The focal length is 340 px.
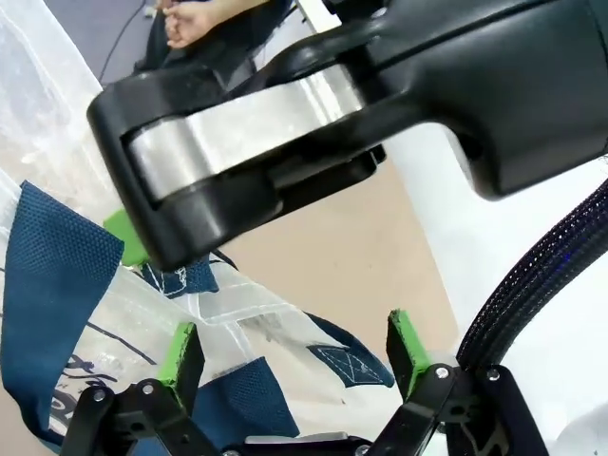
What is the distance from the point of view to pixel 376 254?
2.007ft

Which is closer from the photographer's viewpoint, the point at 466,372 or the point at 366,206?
the point at 466,372

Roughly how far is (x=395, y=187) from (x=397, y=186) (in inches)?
0.46

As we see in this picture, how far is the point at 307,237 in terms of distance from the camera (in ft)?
1.710

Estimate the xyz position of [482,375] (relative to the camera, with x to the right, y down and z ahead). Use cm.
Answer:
(5.4, 4.4, 8.9)

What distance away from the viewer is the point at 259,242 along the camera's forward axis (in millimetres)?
465

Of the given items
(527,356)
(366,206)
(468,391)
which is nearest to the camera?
(468,391)

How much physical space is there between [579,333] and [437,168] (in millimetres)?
620

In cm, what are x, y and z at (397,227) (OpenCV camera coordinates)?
(18.9, -1.0, 67.7)

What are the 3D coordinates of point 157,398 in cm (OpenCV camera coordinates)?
(-4.4, 5.0, 8.9)

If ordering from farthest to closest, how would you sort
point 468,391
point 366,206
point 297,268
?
point 366,206 → point 297,268 → point 468,391

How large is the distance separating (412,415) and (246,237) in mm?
392

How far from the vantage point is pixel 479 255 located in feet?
2.840

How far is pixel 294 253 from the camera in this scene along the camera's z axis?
0.496 metres

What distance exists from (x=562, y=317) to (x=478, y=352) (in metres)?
0.911

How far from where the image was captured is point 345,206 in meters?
0.597

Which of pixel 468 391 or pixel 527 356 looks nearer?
pixel 468 391

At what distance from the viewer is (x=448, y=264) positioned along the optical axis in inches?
36.84

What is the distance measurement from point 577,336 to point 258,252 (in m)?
0.863

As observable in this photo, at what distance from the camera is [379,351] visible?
0.544 m

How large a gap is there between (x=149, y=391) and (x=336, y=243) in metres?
0.476

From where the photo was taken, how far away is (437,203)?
3.048 ft

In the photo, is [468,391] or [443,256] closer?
[468,391]
